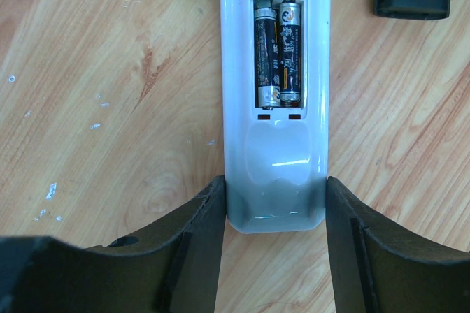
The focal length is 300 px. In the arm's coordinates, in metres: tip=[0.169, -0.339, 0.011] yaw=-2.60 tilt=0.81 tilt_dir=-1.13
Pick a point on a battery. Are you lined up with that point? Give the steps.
Battery: pixel (266, 61)
Going straight down, the gripper lands at: (276, 183)
Error right in the image: about -0.007 m
Error up in the image: about 0.057 m
Image right, in the arm's axes = (cos(yaw), sin(yaw)) = (cos(-2.60), sin(-2.60)) = (-0.857, -0.516)
Image up, in the arm's axes = (-sin(yaw), cos(yaw)) = (0.516, -0.857)
Move = error right * image right + error up * image up = -0.007 * (-0.857, -0.516) + 0.057 * (0.516, -0.857) = (0.035, -0.045) m
Goal = tip + move = (0.169, -0.339) + (0.035, -0.045) = (0.204, -0.384) m
Length of the move = sqrt(0.035^2 + (-0.045)^2) = 0.057 m
Lined up (within 0.02 m)? 0.057 >= 0.02, so no
